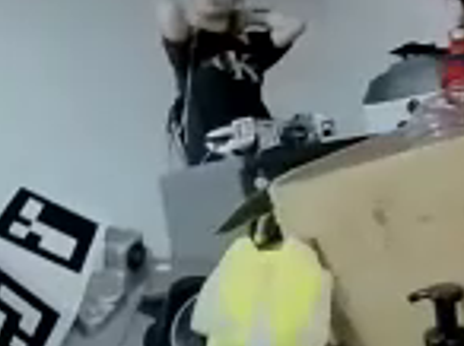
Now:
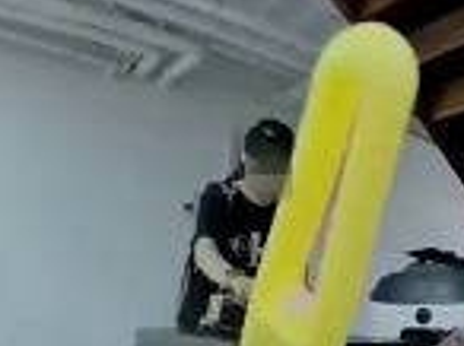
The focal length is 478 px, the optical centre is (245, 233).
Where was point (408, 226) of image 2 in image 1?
[389, 27]
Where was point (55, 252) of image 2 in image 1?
[64, 139]
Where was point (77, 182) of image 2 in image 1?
[64, 68]
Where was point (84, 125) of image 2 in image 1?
[54, 12]
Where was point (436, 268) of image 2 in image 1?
[419, 61]
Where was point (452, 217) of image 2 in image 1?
[431, 10]
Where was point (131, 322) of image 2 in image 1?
[151, 173]
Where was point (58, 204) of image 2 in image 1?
[53, 94]
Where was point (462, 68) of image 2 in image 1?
out of view
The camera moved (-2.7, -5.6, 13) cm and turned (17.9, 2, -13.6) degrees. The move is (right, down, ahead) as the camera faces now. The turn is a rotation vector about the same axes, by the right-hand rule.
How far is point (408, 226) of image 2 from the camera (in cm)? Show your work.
Match in image 1: (389, 27)
Lens distortion: too large to triangulate
Depth ~ 311.9 cm
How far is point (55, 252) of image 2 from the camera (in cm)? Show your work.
Match in image 1: (64, 139)
Lens distortion: too large to triangulate
Depth ~ 232.8 cm
